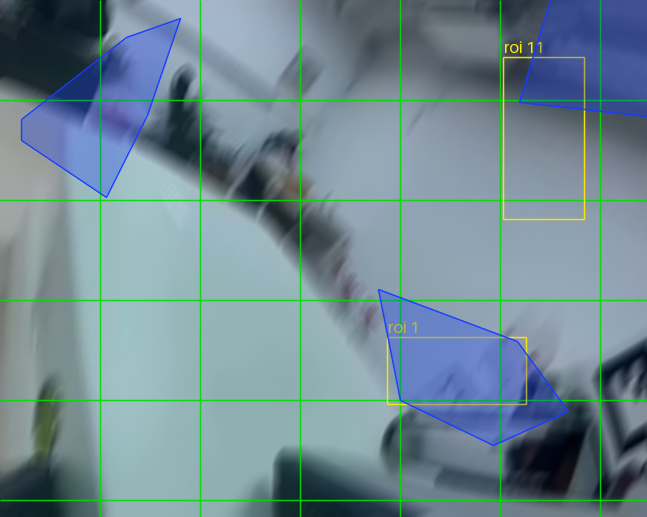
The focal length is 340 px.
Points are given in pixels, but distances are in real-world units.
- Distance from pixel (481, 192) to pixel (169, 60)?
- 3.91 m
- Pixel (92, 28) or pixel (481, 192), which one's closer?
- pixel (92, 28)
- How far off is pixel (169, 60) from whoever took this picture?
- 3.98 m
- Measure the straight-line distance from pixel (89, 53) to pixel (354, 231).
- 3.14 m
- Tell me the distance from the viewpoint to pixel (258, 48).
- 4.38 m
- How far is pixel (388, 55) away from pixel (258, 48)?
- 1.78 m
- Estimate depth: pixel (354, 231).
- 3.65 m
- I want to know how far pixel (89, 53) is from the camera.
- 0.62 m
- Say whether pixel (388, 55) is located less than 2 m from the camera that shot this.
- nope
